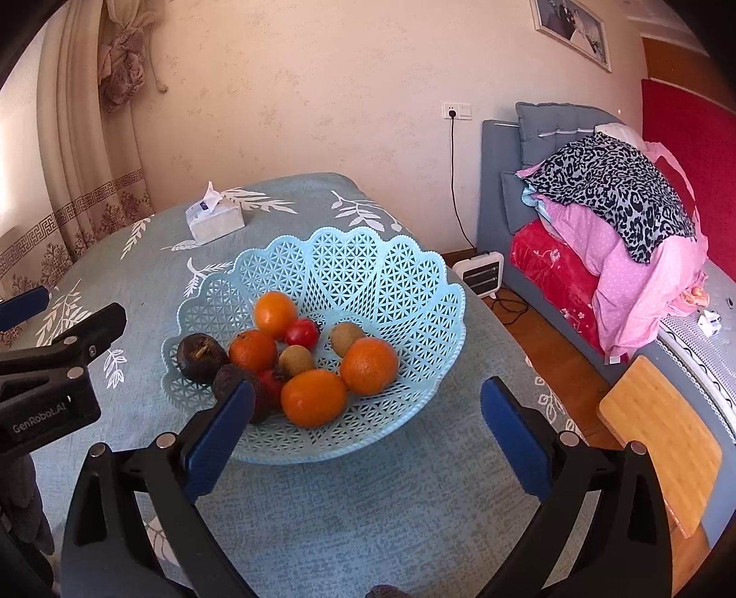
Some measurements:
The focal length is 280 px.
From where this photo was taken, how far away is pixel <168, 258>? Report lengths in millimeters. 388 mm
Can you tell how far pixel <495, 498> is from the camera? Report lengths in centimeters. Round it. 11 cm
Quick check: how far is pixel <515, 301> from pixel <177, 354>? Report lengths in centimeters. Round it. 151 cm
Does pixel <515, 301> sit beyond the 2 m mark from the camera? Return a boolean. False
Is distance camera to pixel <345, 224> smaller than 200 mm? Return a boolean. False
